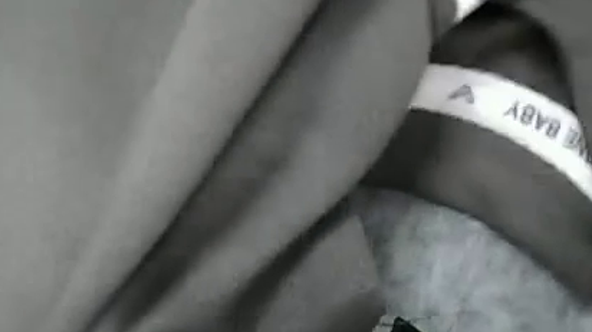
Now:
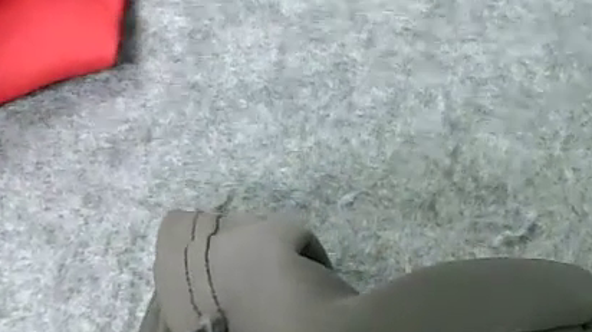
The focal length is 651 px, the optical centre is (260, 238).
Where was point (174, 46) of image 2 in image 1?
out of view
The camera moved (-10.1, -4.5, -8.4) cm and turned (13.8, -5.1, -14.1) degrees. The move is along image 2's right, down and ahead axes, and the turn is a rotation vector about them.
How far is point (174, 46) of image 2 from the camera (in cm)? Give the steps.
Match in image 1: out of view, so can't triangulate
Depth ≈ 23.2 cm
